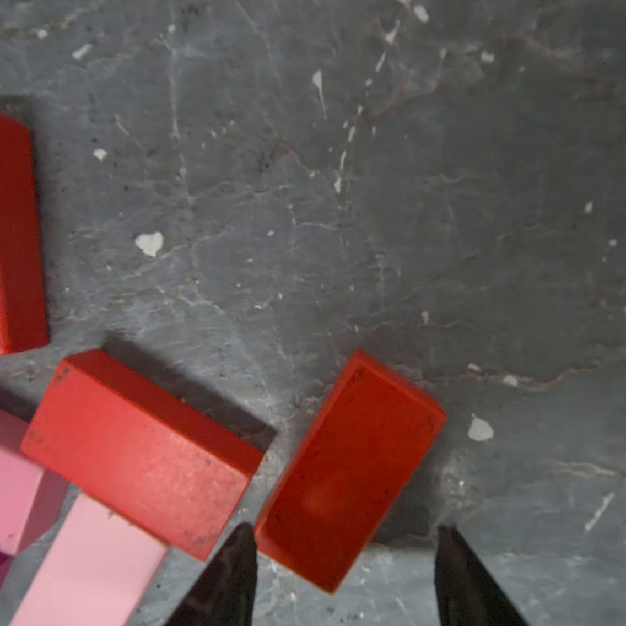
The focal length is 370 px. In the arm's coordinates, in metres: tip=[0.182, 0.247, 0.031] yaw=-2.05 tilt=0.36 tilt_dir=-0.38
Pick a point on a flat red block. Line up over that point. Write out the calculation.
Flat red block: at (351, 469)
Going straight down, the gripper lands at: (354, 521)
Gap right in the picture ~ -0.001 m
Gap up in the picture ~ 0.014 m
Picture right, in the arm's axes = (cos(yaw), sin(yaw)) = (cos(-2.05), sin(-2.05)) = (-0.461, -0.887)
Picture up, in the arm's axes = (-sin(yaw), cos(yaw)) = (0.887, -0.461)
Move = gap right * picture right + gap up * picture up = -0.001 * (-0.461, -0.887) + 0.014 * (0.887, -0.461) = (0.013, -0.006) m
Goal = tip + move = (0.182, 0.247) + (0.013, -0.006) = (0.195, 0.241) m
Distance to move = sqrt(0.013**2 + (-0.006)**2) = 0.014 m
Lined up before the move (within 0.02 m)? 0.014 < 0.02, so yes
